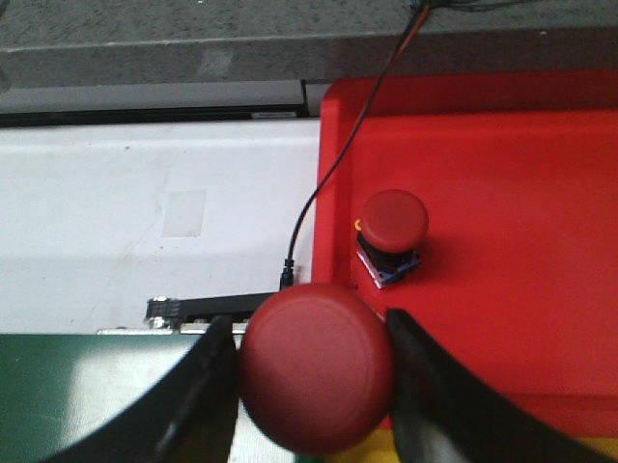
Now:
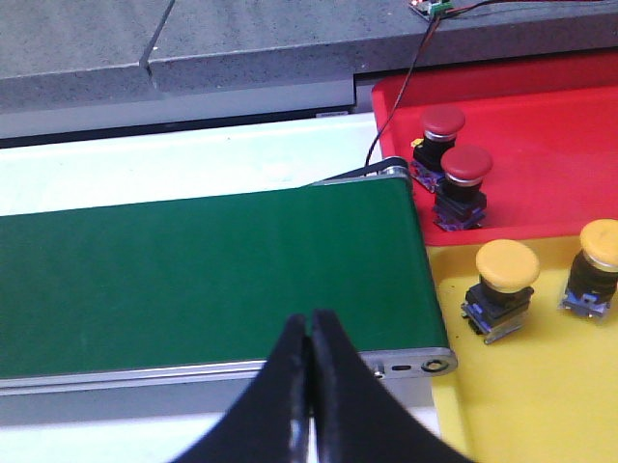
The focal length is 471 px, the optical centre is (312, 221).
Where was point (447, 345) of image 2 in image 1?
out of view
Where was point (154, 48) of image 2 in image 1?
[1, 24]
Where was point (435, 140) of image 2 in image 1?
[382, 252]
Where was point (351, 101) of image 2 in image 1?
[301, 101]
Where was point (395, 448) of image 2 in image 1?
on the gripper
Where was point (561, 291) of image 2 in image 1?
out of view
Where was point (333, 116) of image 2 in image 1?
[274, 120]
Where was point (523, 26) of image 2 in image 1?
[561, 33]
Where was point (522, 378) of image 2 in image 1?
out of view
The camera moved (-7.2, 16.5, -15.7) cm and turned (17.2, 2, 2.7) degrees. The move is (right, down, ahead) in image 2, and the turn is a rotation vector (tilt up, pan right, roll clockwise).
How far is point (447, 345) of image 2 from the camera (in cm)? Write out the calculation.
Match in image 1: out of view, so can't triangulate
Estimated depth: about 27.6 cm
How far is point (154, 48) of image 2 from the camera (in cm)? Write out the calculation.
Match in image 1: (1, 24)
Lens distortion: small
Without the rotation = (1, 24) rotated by (-17.2, -2, -2.7) degrees = (-5, 187)
Shift in x = -5 - 154 = -159 px
Pixels from centre = -5 - 312 = -317 px
Depth = (focal length * move right - pixels from centre * move ahead) / shift = (471 * (-7.2) - (-317) * (-15.7)) / (-159) = (-3391.2 - 4976.9) / (-159) = -8368.1 / (-159) = 52.6 cm
